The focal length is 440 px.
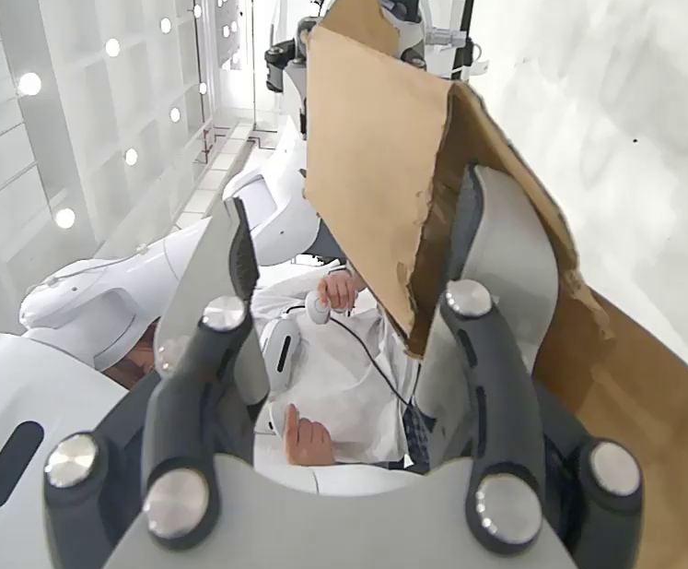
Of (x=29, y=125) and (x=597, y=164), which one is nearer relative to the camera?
(x=597, y=164)

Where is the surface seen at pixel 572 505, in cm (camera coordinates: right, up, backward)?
(3.5, -3.4, -7.1)

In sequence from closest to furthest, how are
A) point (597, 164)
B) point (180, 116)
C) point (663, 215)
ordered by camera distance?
point (663, 215) < point (597, 164) < point (180, 116)

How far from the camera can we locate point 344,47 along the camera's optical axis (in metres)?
0.12

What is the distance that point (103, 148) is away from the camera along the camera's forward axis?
4886mm

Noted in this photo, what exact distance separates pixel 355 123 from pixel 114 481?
107 millimetres

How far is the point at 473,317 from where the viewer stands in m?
0.08

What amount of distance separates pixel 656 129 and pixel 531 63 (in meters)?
0.19

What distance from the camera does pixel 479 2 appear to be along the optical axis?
0.52m

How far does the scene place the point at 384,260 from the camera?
0.466 feet

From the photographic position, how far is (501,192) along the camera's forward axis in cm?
9.6

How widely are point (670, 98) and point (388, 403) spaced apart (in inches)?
30.50

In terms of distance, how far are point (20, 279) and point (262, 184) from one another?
4929 millimetres

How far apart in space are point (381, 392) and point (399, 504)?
87.6 centimetres

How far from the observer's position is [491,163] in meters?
0.11

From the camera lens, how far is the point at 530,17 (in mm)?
378

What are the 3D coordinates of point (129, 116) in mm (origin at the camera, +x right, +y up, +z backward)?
(-2685, 2054, -5218)

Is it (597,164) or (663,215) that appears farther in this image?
(597,164)

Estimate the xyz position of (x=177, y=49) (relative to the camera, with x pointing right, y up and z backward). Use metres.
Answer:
(-2.391, 3.279, -5.749)

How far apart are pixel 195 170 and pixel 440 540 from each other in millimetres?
7183

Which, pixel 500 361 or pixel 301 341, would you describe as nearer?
pixel 500 361

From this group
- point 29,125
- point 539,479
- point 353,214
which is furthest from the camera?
point 29,125

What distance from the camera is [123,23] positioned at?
15.567ft
